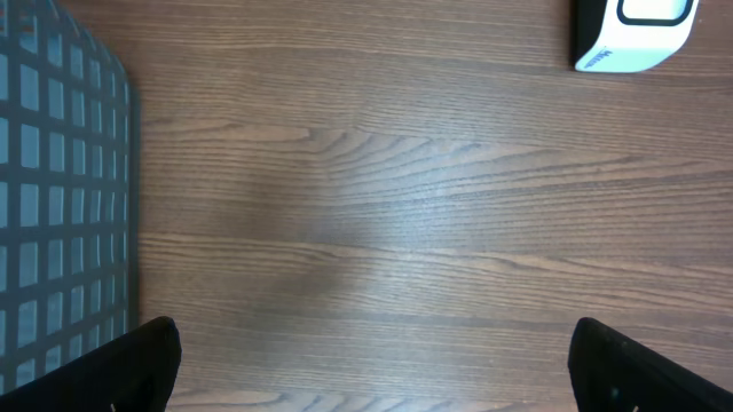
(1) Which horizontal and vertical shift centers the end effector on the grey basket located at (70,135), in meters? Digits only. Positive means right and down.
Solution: -0.214, -0.002
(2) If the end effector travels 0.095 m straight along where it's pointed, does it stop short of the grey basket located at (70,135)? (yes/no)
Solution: Yes
